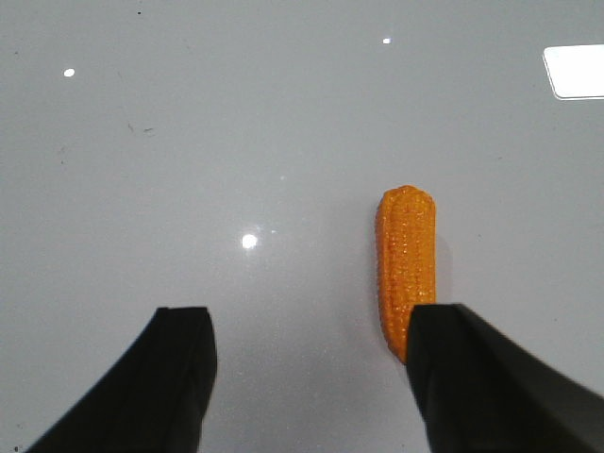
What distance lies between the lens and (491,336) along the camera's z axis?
0.095 meters

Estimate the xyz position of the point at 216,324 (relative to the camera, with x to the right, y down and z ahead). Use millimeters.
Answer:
(-64, 85, 363)

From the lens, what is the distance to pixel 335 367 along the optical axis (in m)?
0.335

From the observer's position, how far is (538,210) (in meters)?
0.385

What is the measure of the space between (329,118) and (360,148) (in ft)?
0.170

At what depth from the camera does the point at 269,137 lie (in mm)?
466

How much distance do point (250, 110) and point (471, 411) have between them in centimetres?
44.2

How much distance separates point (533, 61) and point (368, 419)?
389 millimetres

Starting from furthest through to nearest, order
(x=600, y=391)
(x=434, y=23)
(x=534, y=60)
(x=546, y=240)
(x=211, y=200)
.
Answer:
1. (x=434, y=23)
2. (x=534, y=60)
3. (x=211, y=200)
4. (x=546, y=240)
5. (x=600, y=391)

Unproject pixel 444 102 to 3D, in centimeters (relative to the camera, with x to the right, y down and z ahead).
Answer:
(14.5, -11.2, 46.3)

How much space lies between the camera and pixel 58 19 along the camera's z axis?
63.2 centimetres

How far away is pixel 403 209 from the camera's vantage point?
13.89 inches

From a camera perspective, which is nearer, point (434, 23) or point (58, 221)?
point (58, 221)

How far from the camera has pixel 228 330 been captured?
1.177ft

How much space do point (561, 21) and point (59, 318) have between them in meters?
0.576

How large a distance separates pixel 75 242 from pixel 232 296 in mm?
159

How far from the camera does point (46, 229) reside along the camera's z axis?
0.430 m

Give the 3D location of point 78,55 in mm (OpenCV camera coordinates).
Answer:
(-273, -199, 581)

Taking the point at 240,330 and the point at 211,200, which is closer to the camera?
the point at 240,330

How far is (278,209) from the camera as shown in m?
0.417

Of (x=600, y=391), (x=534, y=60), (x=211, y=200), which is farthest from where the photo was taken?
(x=534, y=60)

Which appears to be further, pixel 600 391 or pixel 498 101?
pixel 498 101

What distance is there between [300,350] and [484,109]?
0.290 meters
